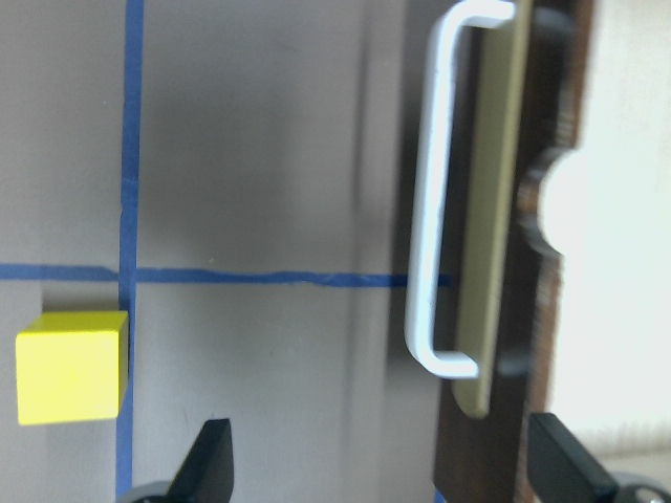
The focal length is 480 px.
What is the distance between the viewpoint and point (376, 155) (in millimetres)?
371

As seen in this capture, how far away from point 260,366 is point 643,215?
0.281 metres

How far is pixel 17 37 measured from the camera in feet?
0.965

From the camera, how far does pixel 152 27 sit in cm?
31.5

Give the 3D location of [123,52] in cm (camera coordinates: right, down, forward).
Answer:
(-14.0, -12.8, 31.2)

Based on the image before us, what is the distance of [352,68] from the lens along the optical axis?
35.8 cm

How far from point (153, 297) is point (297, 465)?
17.4cm

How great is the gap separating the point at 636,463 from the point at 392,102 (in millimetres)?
308

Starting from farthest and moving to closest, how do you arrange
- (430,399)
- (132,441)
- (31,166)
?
(430,399)
(132,441)
(31,166)

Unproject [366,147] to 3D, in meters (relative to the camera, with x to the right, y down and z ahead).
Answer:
(0.020, -0.079, 0.368)

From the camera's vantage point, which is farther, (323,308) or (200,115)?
(323,308)

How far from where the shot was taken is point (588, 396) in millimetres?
310

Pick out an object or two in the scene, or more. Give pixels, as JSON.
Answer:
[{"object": "white handle", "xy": [436, 198]}]

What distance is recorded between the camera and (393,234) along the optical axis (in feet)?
1.255

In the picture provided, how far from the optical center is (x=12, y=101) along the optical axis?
297mm

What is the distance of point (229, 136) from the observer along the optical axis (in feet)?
1.106

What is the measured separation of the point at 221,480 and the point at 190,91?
0.874 ft

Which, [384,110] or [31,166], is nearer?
[31,166]
